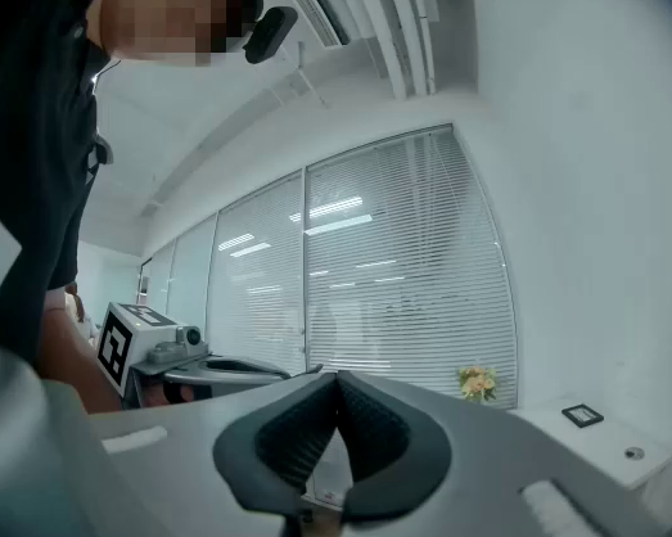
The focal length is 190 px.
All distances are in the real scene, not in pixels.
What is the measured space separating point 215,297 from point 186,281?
67.0cm

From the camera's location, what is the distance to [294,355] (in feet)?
3.680

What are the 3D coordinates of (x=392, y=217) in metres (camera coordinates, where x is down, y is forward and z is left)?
(-0.294, 1.080, -0.325)

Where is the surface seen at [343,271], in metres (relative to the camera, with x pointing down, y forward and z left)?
(0.019, 1.129, -0.045)

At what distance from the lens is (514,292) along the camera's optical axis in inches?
28.83

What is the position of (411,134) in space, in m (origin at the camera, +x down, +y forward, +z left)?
(-0.920, 1.135, -0.513)

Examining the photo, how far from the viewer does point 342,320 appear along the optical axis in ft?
3.495

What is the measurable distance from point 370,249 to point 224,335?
1.345m

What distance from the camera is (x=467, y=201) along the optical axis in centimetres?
93.0

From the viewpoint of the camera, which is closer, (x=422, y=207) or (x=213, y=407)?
(x=213, y=407)

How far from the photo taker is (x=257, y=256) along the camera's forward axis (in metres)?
1.439

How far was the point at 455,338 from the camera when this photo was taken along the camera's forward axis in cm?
81.6

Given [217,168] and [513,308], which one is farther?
[217,168]

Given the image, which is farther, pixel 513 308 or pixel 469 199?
pixel 469 199

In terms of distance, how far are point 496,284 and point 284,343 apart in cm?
124.8

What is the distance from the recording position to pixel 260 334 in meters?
1.270

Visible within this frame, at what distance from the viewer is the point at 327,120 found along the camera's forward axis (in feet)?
4.820

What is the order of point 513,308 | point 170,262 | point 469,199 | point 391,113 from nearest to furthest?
point 513,308
point 469,199
point 391,113
point 170,262

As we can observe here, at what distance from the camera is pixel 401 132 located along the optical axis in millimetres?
1138

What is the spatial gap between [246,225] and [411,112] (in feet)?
5.231

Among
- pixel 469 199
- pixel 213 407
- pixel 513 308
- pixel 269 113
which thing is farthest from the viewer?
pixel 269 113

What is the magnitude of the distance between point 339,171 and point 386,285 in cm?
87.3

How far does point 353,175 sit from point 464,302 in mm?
1033
